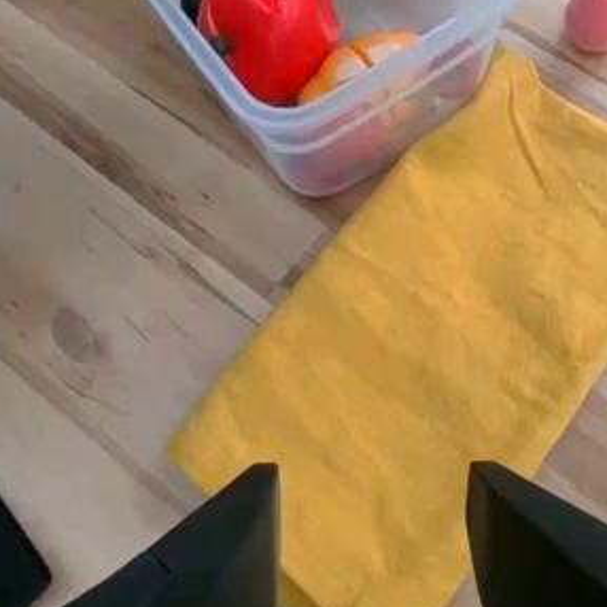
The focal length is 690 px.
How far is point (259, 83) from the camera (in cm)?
29.7
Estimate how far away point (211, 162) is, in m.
0.327
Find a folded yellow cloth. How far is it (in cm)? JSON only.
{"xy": [451, 353], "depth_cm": 27.9}
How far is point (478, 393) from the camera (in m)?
0.273
